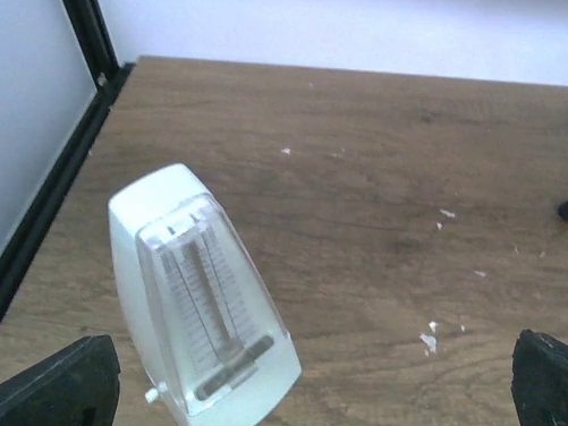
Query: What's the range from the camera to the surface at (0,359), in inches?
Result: Depth: 14.0 in.
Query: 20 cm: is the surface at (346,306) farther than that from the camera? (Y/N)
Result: Y
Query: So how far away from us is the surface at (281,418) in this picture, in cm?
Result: It's about 32.6 cm away.
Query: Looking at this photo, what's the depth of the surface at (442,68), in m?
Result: About 0.575 m.
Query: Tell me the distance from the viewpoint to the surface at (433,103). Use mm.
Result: 546 mm or so.
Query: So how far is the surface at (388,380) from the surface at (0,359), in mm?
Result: About 298 mm apart.
